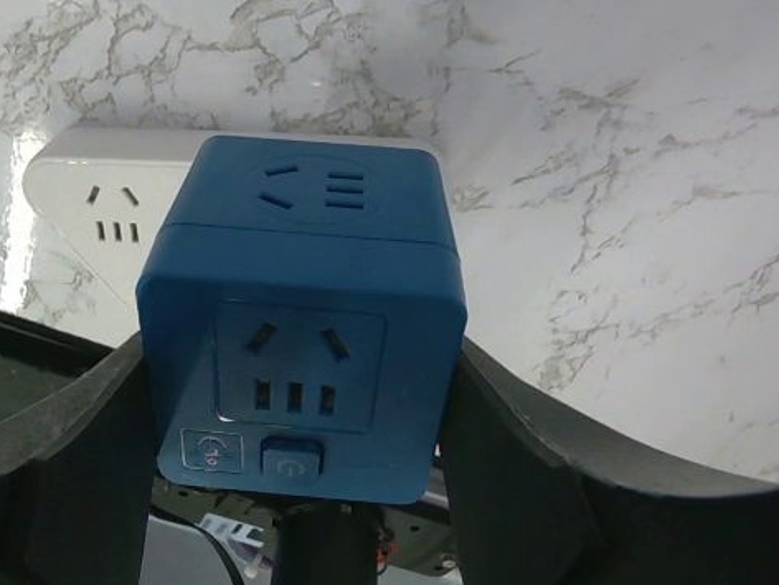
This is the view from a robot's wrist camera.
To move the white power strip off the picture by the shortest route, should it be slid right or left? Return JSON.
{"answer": "left"}

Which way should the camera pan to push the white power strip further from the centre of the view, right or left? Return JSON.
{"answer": "right"}

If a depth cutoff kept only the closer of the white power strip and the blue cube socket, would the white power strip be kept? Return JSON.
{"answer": "no"}

